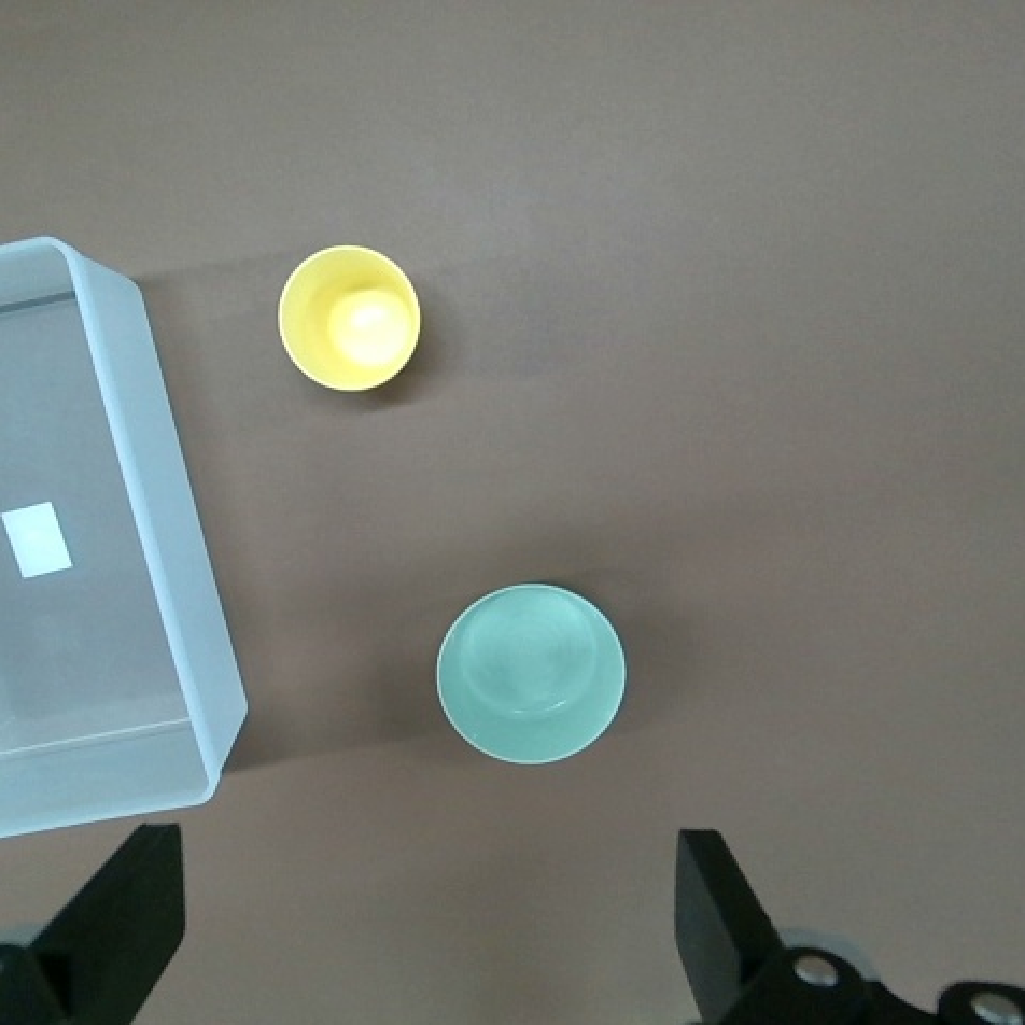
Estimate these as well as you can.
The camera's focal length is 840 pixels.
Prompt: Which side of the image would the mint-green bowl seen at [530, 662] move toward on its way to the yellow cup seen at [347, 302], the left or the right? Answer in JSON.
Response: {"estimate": "left"}

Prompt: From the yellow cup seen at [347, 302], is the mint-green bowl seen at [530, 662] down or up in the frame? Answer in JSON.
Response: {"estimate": "down"}

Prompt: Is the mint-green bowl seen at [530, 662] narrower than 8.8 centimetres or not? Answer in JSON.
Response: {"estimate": false}

